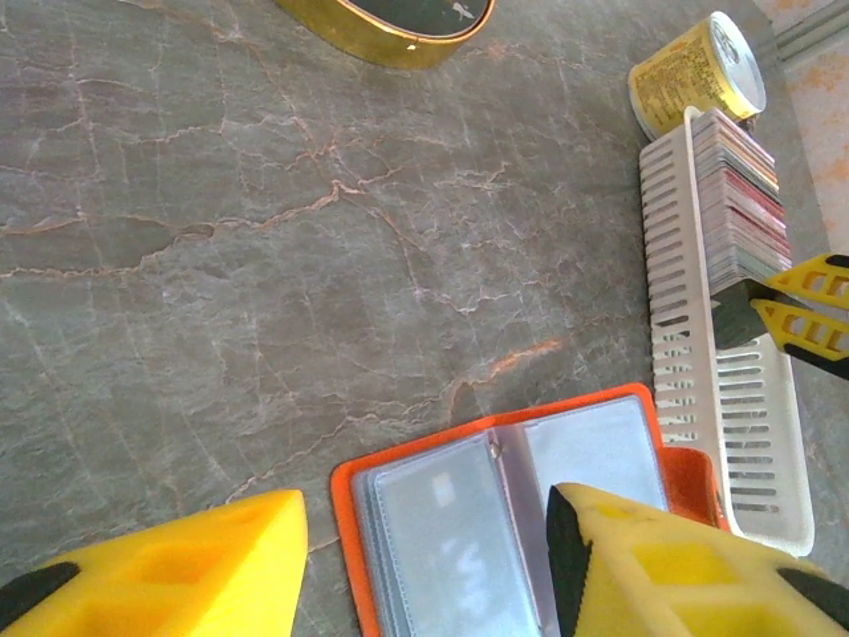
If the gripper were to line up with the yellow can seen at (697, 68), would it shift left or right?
Right.
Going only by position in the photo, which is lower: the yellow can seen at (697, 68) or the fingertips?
The fingertips.
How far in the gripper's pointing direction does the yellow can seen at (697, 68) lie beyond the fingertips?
Around 31.7 cm.
